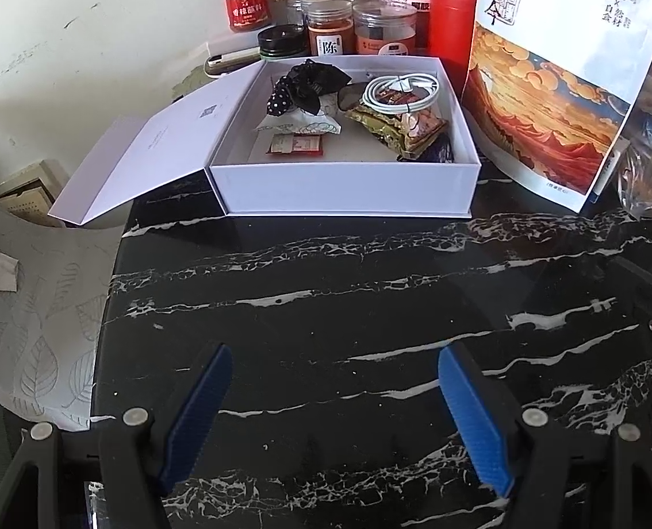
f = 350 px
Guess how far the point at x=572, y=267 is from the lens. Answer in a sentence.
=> The camera's distance to the point at x=572, y=267 comes out to 257 millimeters.
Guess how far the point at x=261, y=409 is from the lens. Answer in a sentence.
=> The camera's distance to the point at x=261, y=409 comes out to 222 millimeters.
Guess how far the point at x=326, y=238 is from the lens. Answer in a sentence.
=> The camera's distance to the point at x=326, y=238 comes out to 299 millimeters.
